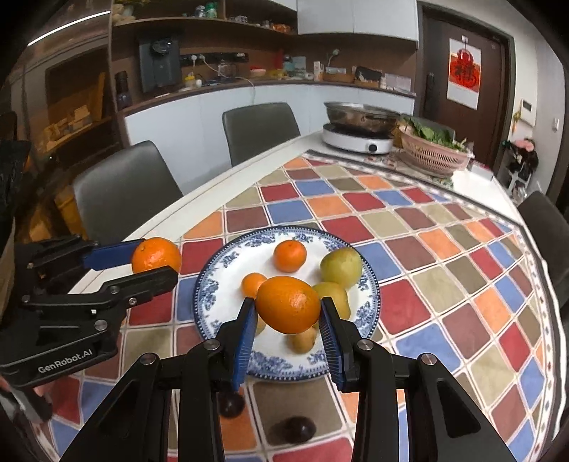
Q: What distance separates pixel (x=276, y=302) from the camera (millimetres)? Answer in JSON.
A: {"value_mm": 99}
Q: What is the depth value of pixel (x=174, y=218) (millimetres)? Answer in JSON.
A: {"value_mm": 384}
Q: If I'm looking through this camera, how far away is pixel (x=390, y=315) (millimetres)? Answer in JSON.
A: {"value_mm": 224}
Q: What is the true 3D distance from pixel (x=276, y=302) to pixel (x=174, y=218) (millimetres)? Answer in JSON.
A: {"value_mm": 366}
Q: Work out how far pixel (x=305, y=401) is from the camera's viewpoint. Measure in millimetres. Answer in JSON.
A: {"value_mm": 161}
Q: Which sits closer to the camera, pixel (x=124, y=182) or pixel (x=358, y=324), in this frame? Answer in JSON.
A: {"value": "pixel (x=358, y=324)"}
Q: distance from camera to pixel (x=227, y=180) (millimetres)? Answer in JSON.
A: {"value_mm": 493}
